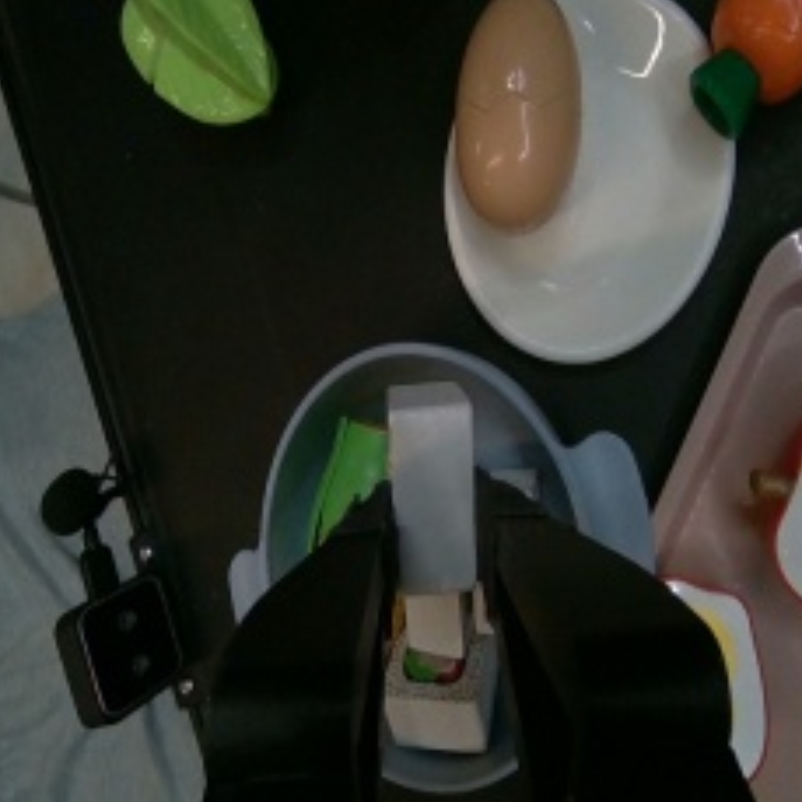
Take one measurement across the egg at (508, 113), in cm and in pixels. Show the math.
Physical span ≈ 3.9 cm
Opposite edges: (457, 113), (579, 113)
Span in the image = 579 − 457 = 122 px
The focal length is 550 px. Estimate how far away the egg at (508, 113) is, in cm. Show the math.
Depth = focal length × physical span / span in the image = 550 × 3.9 / 122 = 17.6 cm
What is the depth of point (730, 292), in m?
0.19
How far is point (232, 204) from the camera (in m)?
0.26
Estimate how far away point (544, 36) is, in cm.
16.8
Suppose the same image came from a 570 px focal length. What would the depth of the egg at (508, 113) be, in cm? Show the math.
Depth = focal length × physical span / span in the image = 570 × 3.9 / 122 = 18.2 cm
